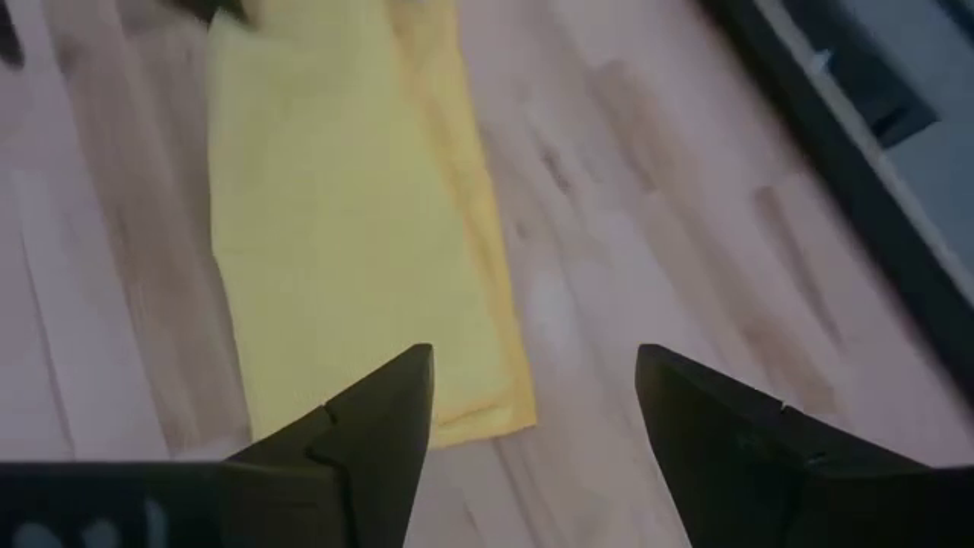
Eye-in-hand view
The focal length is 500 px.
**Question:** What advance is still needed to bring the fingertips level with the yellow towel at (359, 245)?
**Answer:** About 16.3cm.

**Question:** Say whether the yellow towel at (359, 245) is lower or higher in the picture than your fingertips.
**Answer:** Higher.

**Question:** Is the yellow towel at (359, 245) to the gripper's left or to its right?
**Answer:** Left.

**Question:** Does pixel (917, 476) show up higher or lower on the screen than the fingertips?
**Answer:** Lower.

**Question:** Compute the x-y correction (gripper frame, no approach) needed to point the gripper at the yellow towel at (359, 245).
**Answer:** Left 8.1cm / down 2.3cm.

